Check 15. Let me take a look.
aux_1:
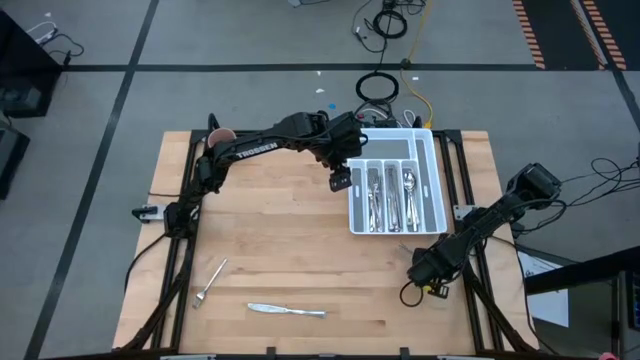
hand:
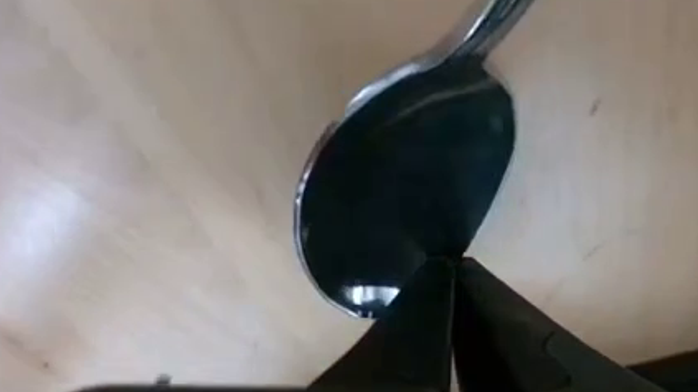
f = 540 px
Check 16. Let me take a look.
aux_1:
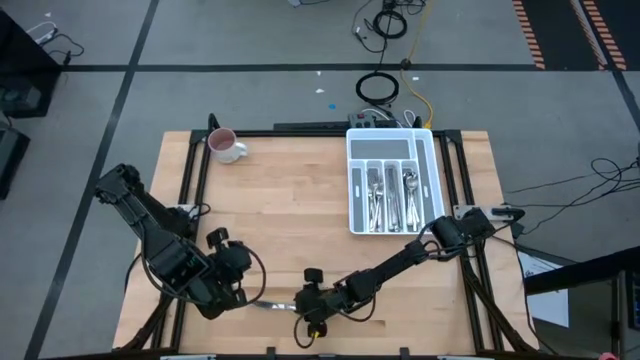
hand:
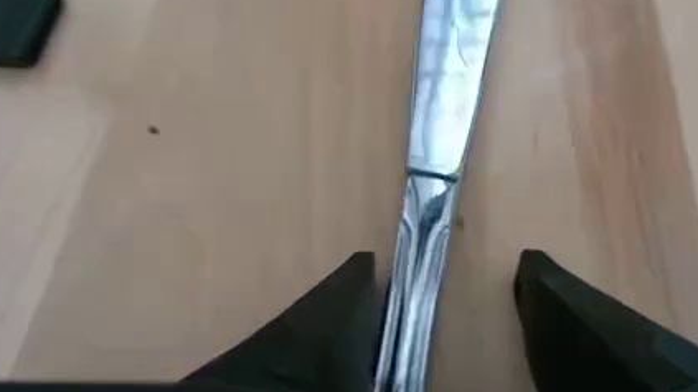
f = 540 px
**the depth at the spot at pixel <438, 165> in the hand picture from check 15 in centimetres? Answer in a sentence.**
The distance from the camera to the spot at pixel <438, 165> in the hand picture from check 15 is 9.4 centimeters.

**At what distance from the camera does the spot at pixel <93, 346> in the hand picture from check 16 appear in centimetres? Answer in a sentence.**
The spot at pixel <93, 346> in the hand picture from check 16 is at a depth of 8.4 centimeters.

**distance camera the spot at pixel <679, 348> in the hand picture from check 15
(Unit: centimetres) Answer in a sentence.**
The distance from the camera to the spot at pixel <679, 348> in the hand picture from check 15 comes out to 12.5 centimeters.

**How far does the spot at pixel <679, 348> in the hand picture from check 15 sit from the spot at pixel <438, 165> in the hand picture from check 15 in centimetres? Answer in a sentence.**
The spot at pixel <438, 165> in the hand picture from check 15 and the spot at pixel <679, 348> in the hand picture from check 15 sit about 8.5 centimeters from each other.

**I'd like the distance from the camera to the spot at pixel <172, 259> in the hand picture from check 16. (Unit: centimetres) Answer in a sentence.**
Judging by eye, the spot at pixel <172, 259> in the hand picture from check 16 is 8.7 centimeters from the camera.

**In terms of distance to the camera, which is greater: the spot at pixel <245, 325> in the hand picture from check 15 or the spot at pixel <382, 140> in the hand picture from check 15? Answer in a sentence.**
In terms of distance to the camera, between the spot at pixel <245, 325> in the hand picture from check 15 and the spot at pixel <382, 140> in the hand picture from check 15 the larger belongs to the spot at pixel <245, 325> in the hand picture from check 15.

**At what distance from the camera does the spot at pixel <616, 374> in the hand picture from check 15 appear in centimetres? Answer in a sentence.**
Seen from the camera, the spot at pixel <616, 374> in the hand picture from check 15 lies at a depth of 5.9 centimeters.

